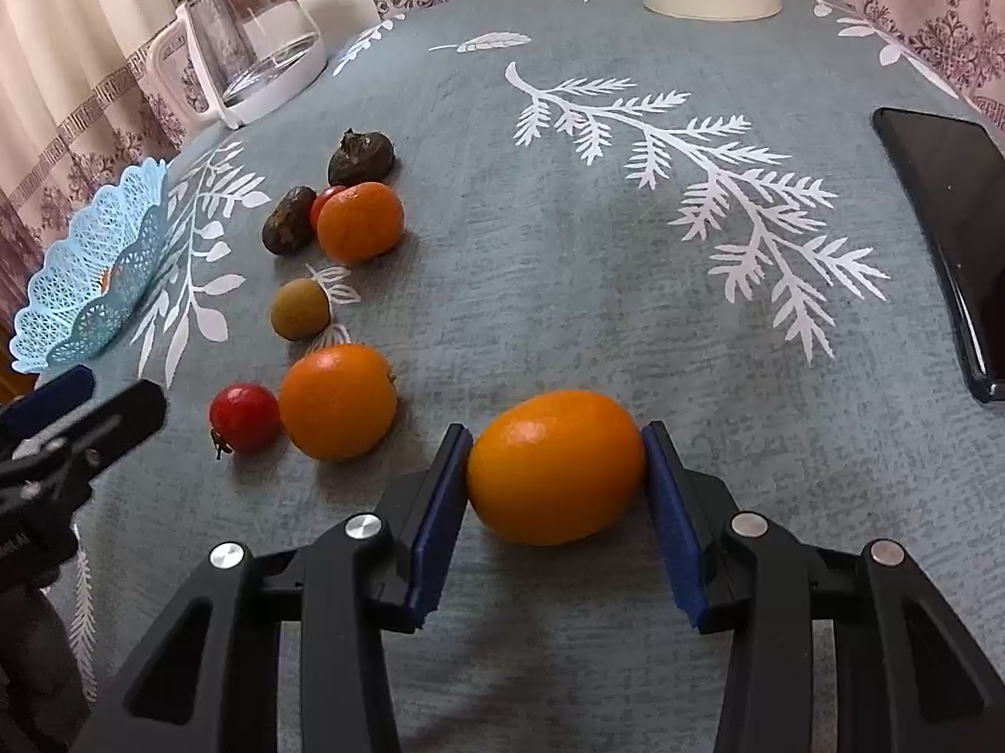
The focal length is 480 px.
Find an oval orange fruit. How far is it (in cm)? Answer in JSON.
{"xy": [553, 471], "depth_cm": 9.8}
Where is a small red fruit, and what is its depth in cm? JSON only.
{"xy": [244, 415], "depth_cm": 14.5}
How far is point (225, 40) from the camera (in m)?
0.372
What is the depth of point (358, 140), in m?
0.246
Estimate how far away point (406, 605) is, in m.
0.061
